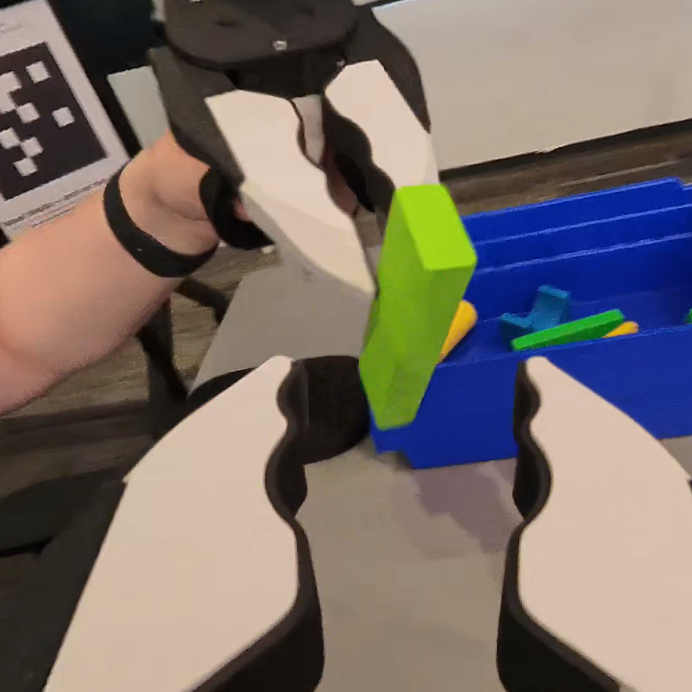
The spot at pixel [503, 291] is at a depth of 22.1 in.
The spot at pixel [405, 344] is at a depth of 7.1 in.
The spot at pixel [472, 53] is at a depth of 104.7 in.
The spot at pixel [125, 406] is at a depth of 82.1 in.
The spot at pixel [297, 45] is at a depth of 9.4 in.
